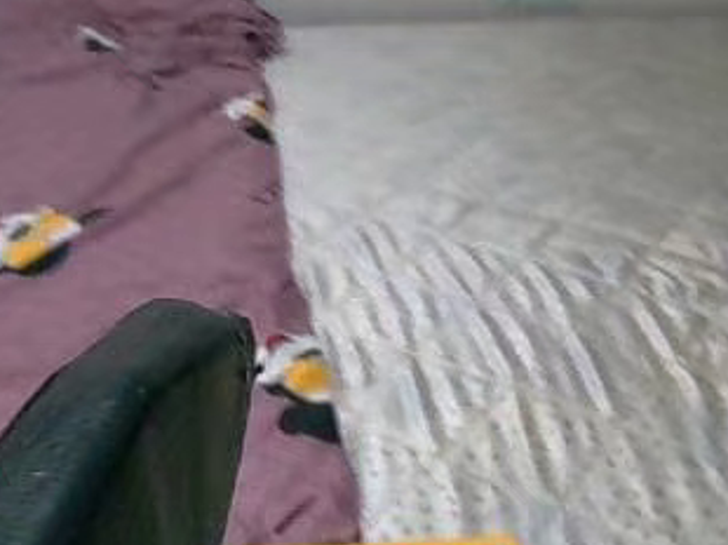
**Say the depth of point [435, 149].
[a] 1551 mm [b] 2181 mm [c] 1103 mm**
[c] 1103 mm

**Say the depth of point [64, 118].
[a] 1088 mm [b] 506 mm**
[a] 1088 mm

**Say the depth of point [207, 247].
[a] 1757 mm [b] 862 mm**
[b] 862 mm

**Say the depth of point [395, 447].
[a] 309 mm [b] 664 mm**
[b] 664 mm

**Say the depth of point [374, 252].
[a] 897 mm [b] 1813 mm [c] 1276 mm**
[a] 897 mm

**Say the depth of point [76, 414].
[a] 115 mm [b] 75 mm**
[b] 75 mm

